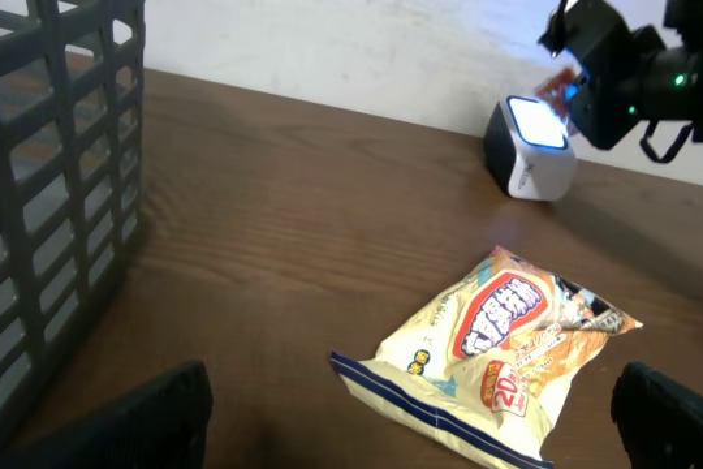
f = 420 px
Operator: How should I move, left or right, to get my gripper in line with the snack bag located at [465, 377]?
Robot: right
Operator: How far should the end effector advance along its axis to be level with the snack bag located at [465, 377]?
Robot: 12.1cm
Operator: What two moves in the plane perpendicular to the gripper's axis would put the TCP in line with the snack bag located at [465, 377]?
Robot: right: 3.4cm; down: 11.6cm
